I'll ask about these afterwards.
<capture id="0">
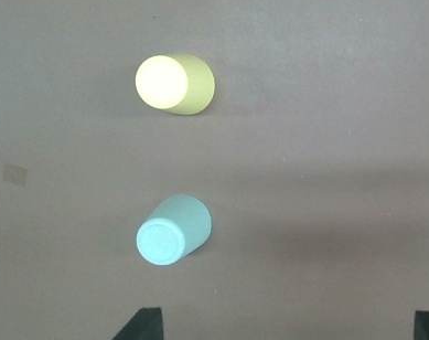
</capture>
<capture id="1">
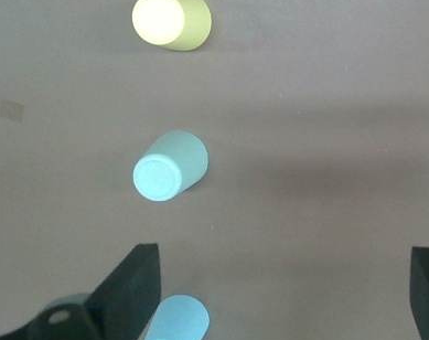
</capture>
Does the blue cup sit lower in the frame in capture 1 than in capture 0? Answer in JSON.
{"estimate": "no"}
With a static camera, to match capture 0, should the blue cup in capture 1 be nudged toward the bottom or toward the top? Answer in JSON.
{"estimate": "toward the bottom"}
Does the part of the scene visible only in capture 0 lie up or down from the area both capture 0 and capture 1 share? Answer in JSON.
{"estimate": "up"}
